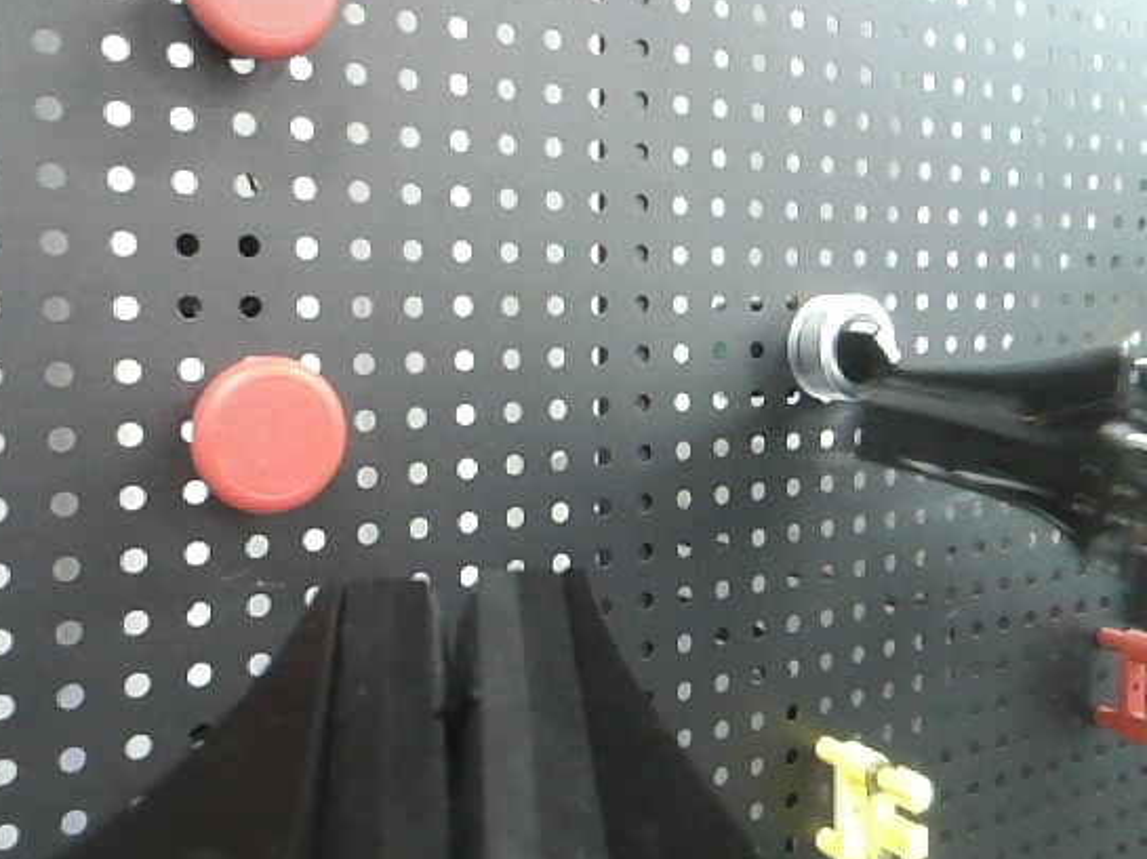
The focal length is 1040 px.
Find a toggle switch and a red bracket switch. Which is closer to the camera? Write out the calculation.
Toggle switch: at (842, 342), depth ≈ 34.7 cm
Red bracket switch: at (1124, 685), depth ≈ 44.0 cm
Comparison: 34.7 < 44.0
Closer: toggle switch
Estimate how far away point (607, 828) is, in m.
0.074
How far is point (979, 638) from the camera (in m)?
0.420
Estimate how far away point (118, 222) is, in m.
0.261
